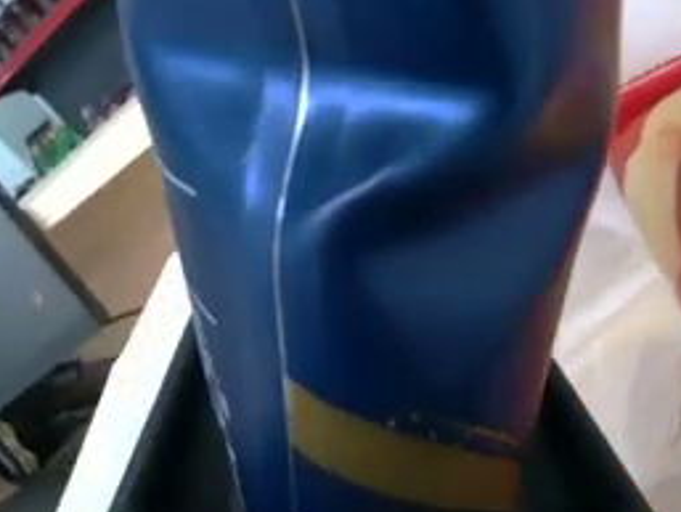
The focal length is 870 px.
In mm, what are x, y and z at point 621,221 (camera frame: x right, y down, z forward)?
(78, -9, 248)

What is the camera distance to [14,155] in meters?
1.99

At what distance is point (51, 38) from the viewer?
6.059 ft

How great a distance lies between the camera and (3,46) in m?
1.89

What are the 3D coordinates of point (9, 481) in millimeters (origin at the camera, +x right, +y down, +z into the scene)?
(-259, 176, 650)

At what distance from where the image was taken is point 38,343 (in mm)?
476

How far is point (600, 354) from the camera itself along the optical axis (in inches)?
10.23

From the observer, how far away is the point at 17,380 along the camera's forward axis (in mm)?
484

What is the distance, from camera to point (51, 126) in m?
1.90

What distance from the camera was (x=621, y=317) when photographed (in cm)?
25.6

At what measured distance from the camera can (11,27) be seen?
1.87m
